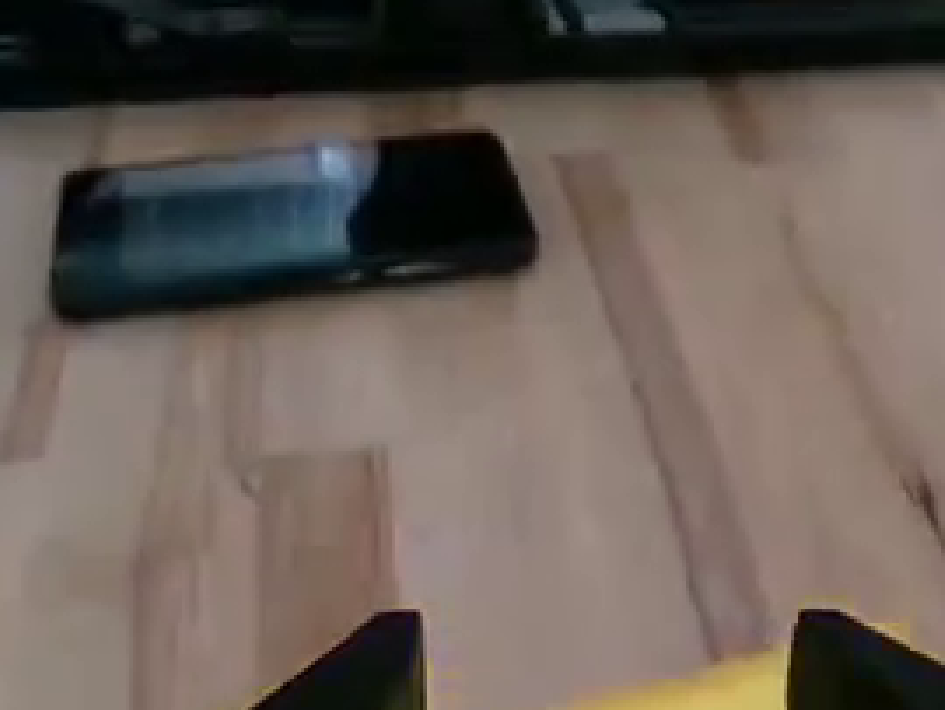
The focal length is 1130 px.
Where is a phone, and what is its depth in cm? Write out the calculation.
Position in the image: (372, 211)
Opposite edges: (59, 248), (521, 194)
Size in the image = √((521 − 59)² + (248 − 194)²) = 465 px
Physical size ≈ 14.7 cm
Depth = focal length × physical size ÷ size in the image = 1130 × 14.7 ÷ 465 = 35.7 cm
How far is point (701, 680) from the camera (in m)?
0.252
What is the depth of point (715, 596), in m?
0.272
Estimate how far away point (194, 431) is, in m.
0.308
